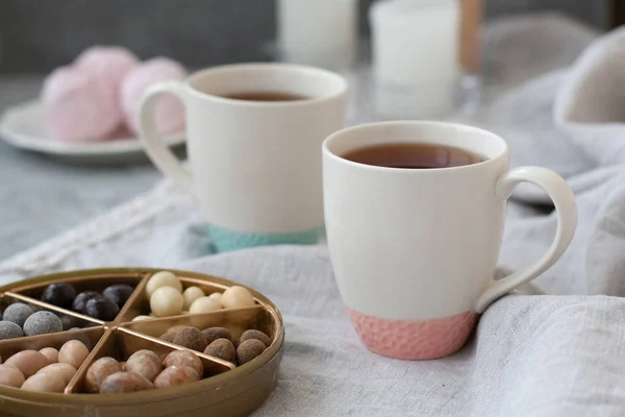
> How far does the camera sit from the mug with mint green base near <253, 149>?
Approx. 76.4 centimeters.
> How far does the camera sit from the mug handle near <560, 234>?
Approx. 64.8 centimeters.
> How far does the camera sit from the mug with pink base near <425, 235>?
Approx. 64.7 centimeters.
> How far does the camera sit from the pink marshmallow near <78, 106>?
Approx. 99.9 centimeters.
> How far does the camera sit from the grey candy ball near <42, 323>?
Approx. 64.7 centimeters.
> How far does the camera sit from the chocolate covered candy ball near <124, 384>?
Approx. 59.3 centimeters.
